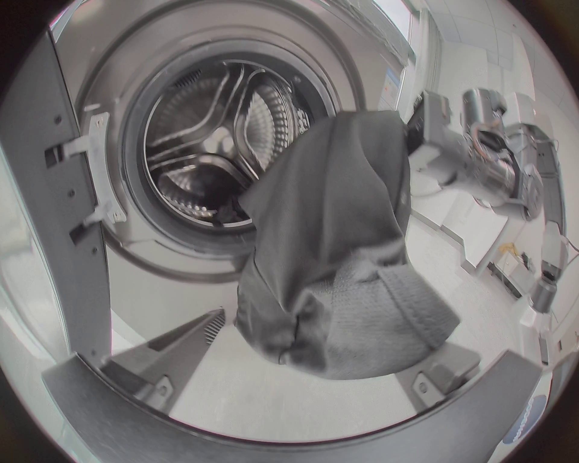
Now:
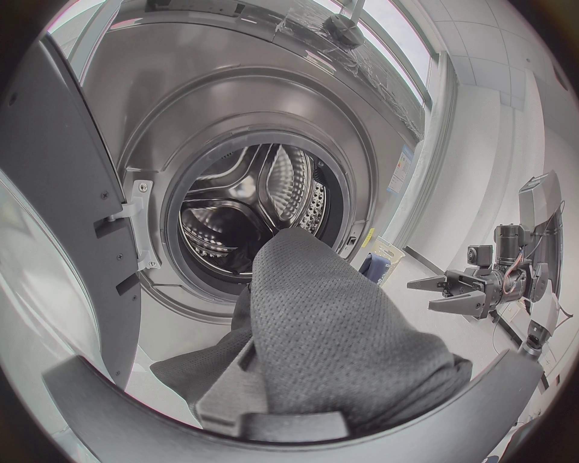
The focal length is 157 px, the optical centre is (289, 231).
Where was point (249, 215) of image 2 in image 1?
[231, 171]
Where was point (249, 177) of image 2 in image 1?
[225, 129]
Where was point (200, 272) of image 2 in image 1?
[175, 223]
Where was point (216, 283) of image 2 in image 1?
[196, 235]
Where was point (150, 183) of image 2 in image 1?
[107, 115]
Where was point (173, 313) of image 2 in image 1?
[153, 279]
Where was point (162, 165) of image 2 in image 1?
[119, 92]
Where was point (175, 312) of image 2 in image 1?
[154, 276]
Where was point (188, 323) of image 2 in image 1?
[174, 290]
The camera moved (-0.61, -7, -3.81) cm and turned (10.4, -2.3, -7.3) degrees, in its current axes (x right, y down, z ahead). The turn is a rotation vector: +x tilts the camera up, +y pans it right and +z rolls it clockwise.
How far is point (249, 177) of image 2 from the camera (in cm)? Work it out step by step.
Match in image 1: (225, 129)
Lens distortion: too large to triangulate
Estimated depth ≈ 45.3 cm
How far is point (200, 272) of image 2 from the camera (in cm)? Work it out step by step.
Match in image 1: (175, 223)
Lens distortion: too large to triangulate
Estimated depth ≈ 26.1 cm
